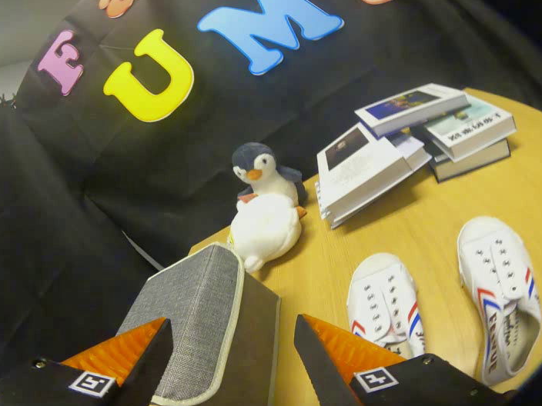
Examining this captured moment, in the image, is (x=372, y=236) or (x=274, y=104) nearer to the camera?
(x=372, y=236)

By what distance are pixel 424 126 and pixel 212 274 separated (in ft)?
1.634

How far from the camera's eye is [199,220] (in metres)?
0.972

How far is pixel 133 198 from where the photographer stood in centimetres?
94.7

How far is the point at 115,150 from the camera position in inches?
32.94

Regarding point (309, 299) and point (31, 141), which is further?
point (31, 141)

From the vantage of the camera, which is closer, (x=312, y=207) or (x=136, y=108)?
(x=312, y=207)

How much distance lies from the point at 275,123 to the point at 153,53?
50.0 cm

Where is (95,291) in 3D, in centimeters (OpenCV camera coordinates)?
(-69.2, 40.4, 77.4)

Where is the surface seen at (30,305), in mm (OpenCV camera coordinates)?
(-838, 406, 508)

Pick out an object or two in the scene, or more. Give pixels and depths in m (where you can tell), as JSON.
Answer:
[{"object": "closed grey fabric storage box", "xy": [210, 327], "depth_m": 0.238}, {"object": "wooden desk", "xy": [533, 189]}, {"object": "round light-wood bench", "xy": [426, 243], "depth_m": 0.321}]

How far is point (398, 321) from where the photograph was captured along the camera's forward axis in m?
0.205

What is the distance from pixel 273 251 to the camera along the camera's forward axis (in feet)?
1.607

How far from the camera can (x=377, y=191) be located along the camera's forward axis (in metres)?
0.395

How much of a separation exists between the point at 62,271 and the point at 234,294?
86.4 cm

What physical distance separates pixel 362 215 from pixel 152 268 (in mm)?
997

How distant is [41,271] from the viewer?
0.620 meters

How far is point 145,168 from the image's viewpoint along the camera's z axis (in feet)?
2.854
